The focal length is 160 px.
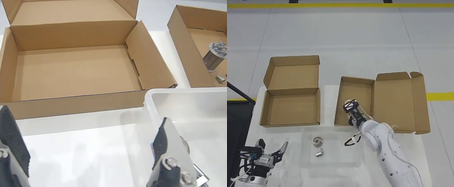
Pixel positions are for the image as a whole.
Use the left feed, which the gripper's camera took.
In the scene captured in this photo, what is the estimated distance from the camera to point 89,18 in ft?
1.311

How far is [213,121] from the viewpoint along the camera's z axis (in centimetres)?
37.3

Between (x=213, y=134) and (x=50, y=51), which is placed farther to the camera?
(x=50, y=51)

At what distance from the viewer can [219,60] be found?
42.8cm

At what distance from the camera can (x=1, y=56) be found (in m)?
0.265

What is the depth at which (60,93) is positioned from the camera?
0.325 metres

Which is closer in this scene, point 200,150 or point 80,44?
point 200,150

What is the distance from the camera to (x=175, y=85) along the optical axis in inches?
12.25

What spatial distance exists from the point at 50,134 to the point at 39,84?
0.396 feet

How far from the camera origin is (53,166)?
0.793ft

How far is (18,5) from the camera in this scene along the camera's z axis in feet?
1.303

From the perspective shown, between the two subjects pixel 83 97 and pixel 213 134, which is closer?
pixel 83 97

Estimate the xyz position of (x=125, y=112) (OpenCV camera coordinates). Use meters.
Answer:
(0.025, 0.039, 0.336)

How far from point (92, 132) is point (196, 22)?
49.9 cm

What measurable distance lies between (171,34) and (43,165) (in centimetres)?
48.9

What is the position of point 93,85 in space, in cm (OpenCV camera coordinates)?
(-4.6, -1.9, 35.9)

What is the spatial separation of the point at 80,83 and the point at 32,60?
0.135m
